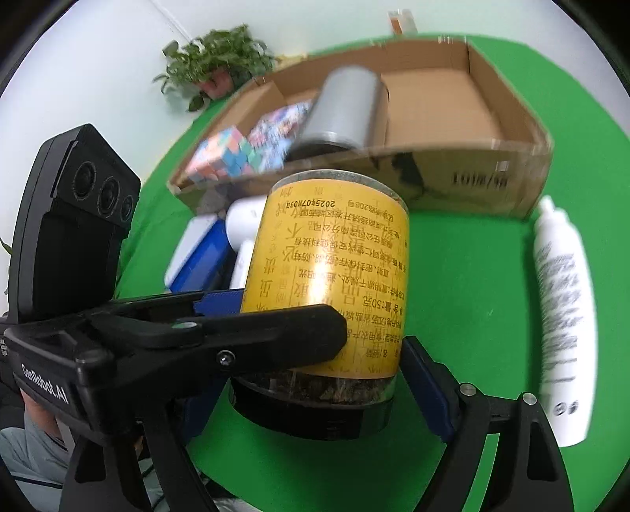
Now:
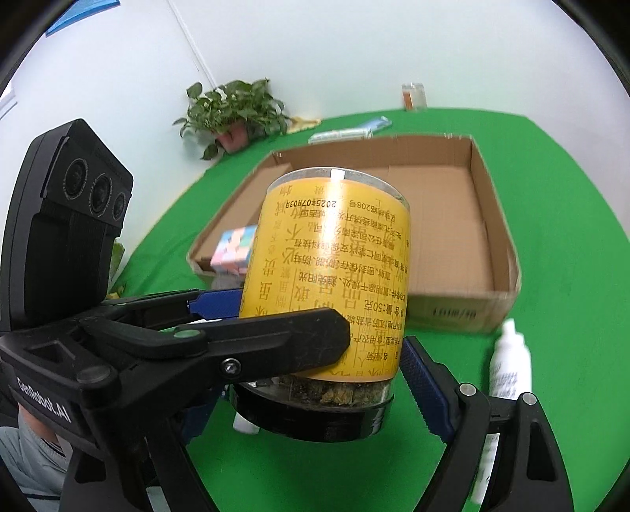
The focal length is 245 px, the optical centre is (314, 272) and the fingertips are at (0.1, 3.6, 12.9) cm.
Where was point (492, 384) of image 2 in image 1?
[542, 272]
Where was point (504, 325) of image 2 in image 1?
[541, 204]
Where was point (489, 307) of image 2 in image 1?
[521, 168]
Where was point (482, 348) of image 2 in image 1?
[519, 236]
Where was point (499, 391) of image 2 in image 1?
[554, 280]
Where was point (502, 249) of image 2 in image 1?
[519, 123]
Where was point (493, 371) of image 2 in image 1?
[541, 256]
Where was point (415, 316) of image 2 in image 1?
[431, 189]
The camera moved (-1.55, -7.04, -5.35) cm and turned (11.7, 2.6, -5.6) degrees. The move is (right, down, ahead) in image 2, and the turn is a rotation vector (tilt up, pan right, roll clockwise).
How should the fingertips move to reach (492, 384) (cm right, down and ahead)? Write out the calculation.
Match in image 1: (542, 272)
Lens distortion: too large to triangulate
Estimated depth ≈ 18.0 cm
Right of the camera ≈ 18.1 cm
Down from the camera ≈ 11.3 cm
Offset = (right, down, depth) − fingertips = (18.1, 11.3, 18.0) − (0.1, 3.6, 12.9) = (18.0, 7.7, 5.1) cm
Would the fingertips close on that exact spot? no
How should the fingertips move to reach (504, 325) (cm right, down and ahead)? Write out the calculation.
Match in image 1: (541, 204)
Lens distortion: too large to triangulate
Estimated depth ≈ 20.0 cm
Right of the camera ≈ 20.5 cm
Down from the camera ≈ 5.7 cm
Offset = (right, down, depth) − fingertips = (20.5, 5.7, 20.0) − (0.1, 3.6, 12.9) = (20.4, 2.1, 7.1) cm
Would the fingertips close on that exact spot? no
